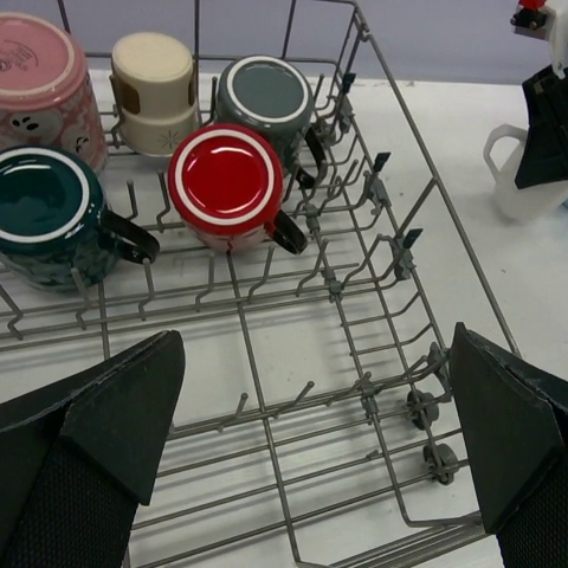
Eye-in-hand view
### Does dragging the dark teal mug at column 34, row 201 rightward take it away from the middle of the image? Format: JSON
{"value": "no"}

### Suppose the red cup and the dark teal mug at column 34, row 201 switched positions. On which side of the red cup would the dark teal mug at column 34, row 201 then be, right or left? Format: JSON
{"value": "right"}

